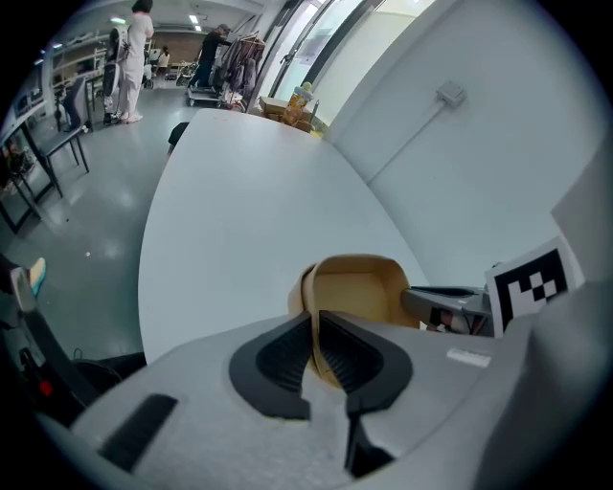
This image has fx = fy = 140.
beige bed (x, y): not in frame
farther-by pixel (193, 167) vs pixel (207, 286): 62 millimeters
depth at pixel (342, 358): 74 millimeters
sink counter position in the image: no sink counter visible
